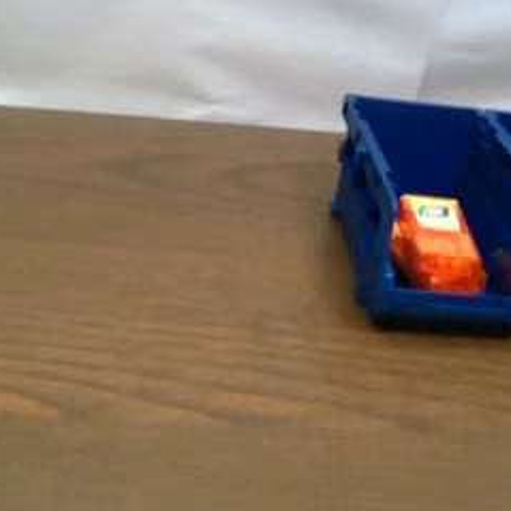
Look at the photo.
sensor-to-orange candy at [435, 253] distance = 38.7 cm
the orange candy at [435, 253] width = 4.6 cm
